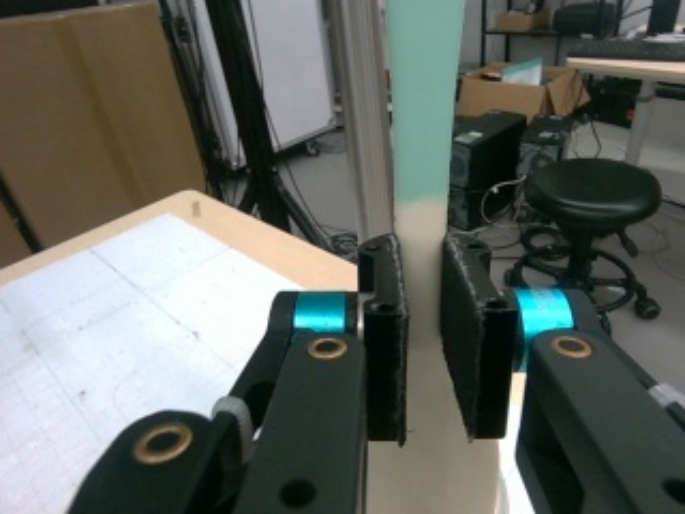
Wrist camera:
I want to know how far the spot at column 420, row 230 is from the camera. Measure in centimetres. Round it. Around 10 cm.
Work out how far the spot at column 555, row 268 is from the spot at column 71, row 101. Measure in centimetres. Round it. Around 183 cm.
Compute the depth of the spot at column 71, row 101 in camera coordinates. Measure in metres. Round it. Around 1.80 m.
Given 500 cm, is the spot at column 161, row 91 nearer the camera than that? Yes.
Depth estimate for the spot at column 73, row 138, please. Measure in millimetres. Around 1840 mm.
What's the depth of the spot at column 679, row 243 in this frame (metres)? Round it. Around 1.57 m.
